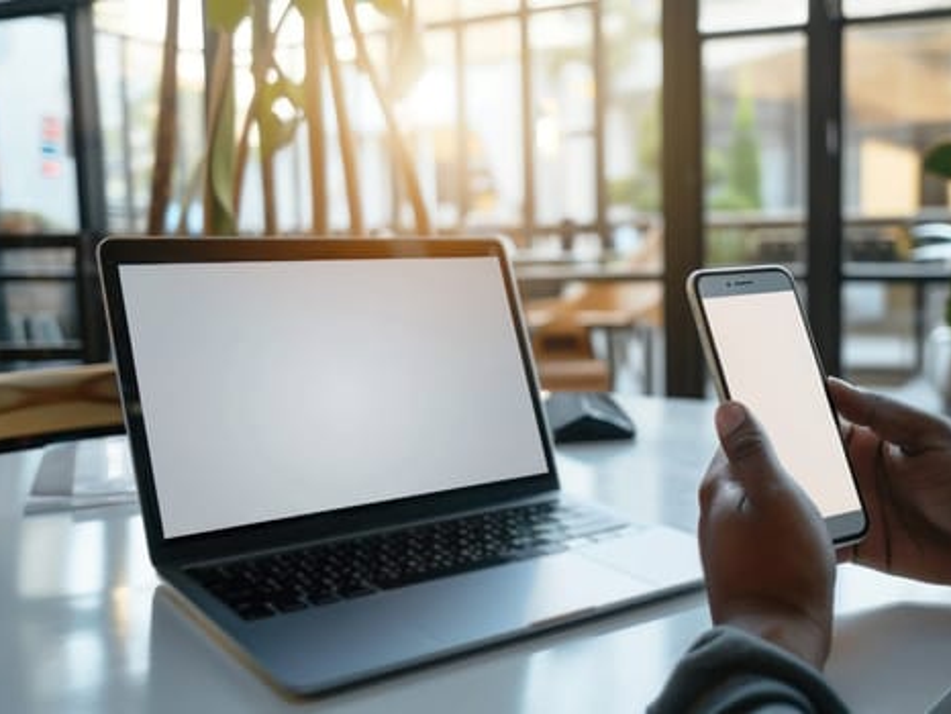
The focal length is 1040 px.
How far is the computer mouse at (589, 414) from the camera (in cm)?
116.7
